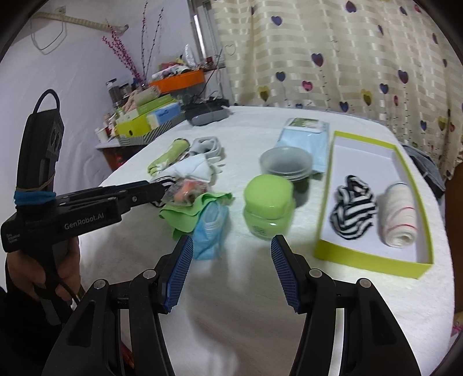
### If objects in the photo were listed from top to bottom, which of the pale blue wipes pack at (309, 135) or the blue face mask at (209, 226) would come later?
the blue face mask

### In a mirrored, selfie-style preview of this shot, which way from the blue face mask is the pale blue wipes pack: right or left?
left

### If the camera rolled a full turn around its lens axis, which side of the image would the pale blue wipes pack be on, left or right?
right

### If someone wrongly assumed the pale blue wipes pack and the zebra-striped roll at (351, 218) were equally far from the camera, would they underestimate or overestimate how big the zebra-striped roll is compared with the pale blue wipes pack?
overestimate

